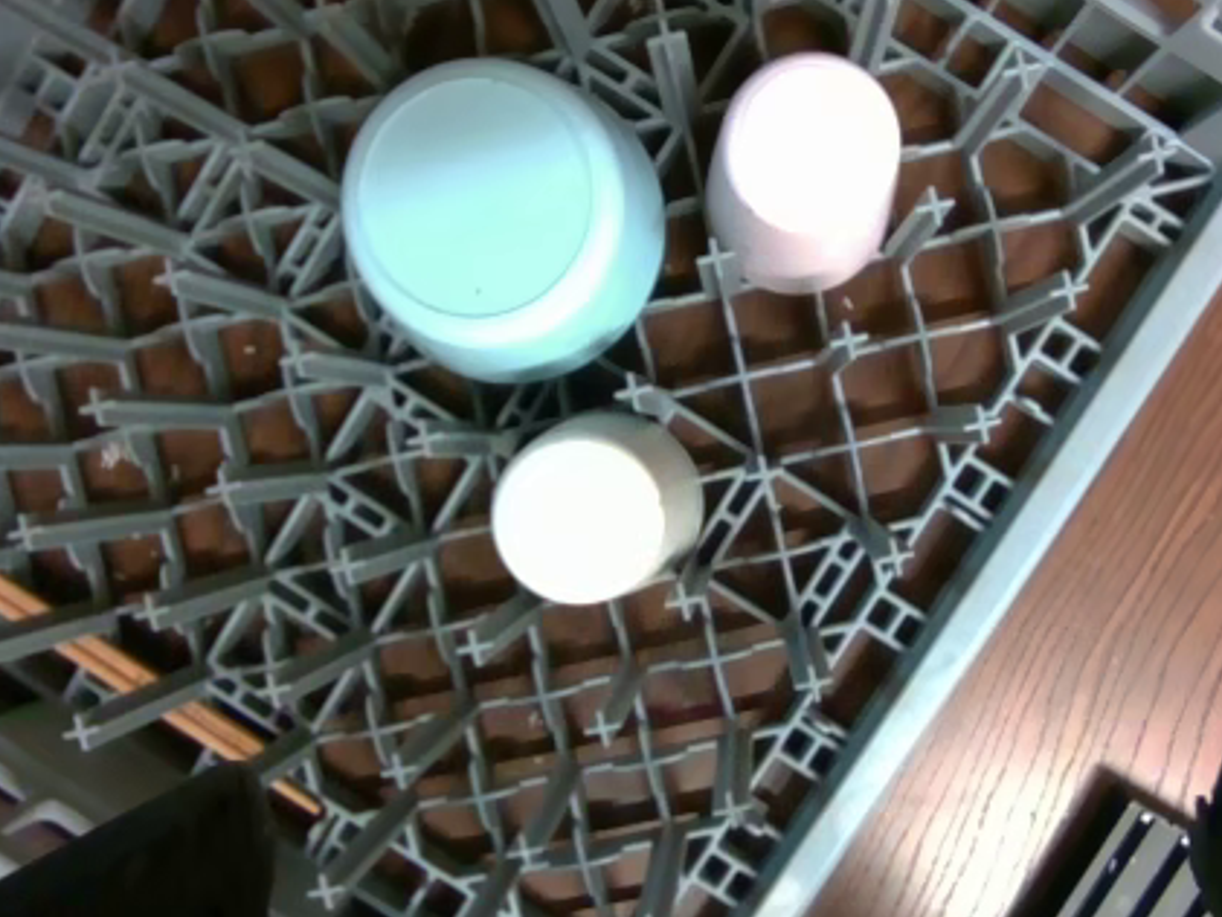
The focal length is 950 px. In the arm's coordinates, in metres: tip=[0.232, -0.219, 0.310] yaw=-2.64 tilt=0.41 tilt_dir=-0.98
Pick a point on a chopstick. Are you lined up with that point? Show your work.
Chopstick: pixel (120, 671)
Where the gripper would land: (749, 558)
Gap right in the image ≈ -0.277 m
Gap up in the image ≈ -0.054 m
Image right, in the arm's axes = (cos(yaw), sin(yaw)) = (cos(-2.64), sin(-2.64)) = (-0.877, -0.481)
Image up, in the arm's axes = (-sin(yaw), cos(yaw)) = (0.481, -0.877)
Move = gap right × image right + gap up × image up = -0.277 × (-0.877, -0.481) + (-0.054) × (0.481, -0.877) = (0.217, 0.181) m
Goal = tip + move = (0.232, -0.219) + (0.217, 0.181) = (0.449, -0.038) m
Length of the move = √(0.217² + 0.181²) = 0.283 m
Lined up (within 0.02 m)? 0.283 ≥ 0.02, so no
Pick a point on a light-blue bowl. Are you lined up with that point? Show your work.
Light-blue bowl: pixel (500, 181)
Where the gripper would land: (749, 558)
Gap right in the image ≈ -0.084 m
Gap up in the image ≈ 0.134 m
Image right, in the arm's axes = (cos(yaw), sin(yaw)) = (cos(-2.64), sin(-2.64)) = (-0.877, -0.481)
Image up, in the arm's axes = (-sin(yaw), cos(yaw)) = (0.481, -0.877)
Move = gap right × image right + gap up × image up = -0.084 × (-0.877, -0.481) + 0.134 × (0.481, -0.877) = (0.138, -0.077) m
Goal = tip + move = (0.232, -0.219) + (0.138, -0.077) = (0.370, -0.296) m
Length of the move = √(0.138² + (-0.077)²) = 0.158 m
Lined up (within 0.02 m)? 0.158 ≥ 0.02, so no
